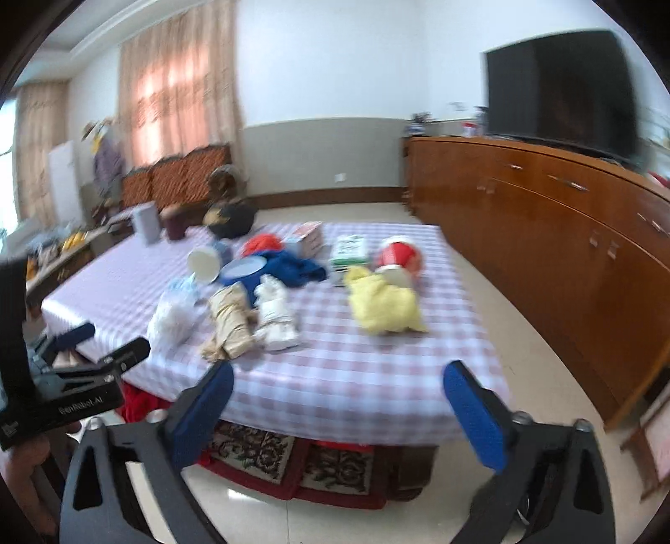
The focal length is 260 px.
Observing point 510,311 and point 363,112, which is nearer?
point 510,311

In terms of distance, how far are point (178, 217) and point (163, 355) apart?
0.534 m

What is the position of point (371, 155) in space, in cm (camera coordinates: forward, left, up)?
(246.1, -35.6, 141.2)

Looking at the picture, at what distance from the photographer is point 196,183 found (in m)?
2.242

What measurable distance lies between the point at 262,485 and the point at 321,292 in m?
0.424

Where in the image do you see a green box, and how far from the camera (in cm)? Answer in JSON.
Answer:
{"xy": [350, 249], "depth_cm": 41.7}

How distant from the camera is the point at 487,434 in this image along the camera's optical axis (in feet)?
0.220

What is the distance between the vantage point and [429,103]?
2158 millimetres

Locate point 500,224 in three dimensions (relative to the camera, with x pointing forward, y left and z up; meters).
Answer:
(1.067, -0.810, 0.320)

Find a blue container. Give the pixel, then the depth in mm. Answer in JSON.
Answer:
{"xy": [246, 270], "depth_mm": 344}

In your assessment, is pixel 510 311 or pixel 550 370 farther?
pixel 510 311

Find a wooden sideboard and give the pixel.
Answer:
[565, 234]

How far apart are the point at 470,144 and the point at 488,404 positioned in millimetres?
1578

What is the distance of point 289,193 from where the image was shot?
262.9cm

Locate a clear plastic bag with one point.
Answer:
[171,318]

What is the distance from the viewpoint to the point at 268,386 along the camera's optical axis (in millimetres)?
237

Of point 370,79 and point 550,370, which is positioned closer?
point 550,370

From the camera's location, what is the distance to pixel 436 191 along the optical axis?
1.739 metres

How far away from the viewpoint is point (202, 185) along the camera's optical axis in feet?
7.404

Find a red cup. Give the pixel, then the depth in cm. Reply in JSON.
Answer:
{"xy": [398, 255], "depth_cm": 34.6}

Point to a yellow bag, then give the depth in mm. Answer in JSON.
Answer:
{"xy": [383, 307], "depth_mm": 268}

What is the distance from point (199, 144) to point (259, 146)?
2.324ft

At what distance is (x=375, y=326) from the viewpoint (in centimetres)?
26.2
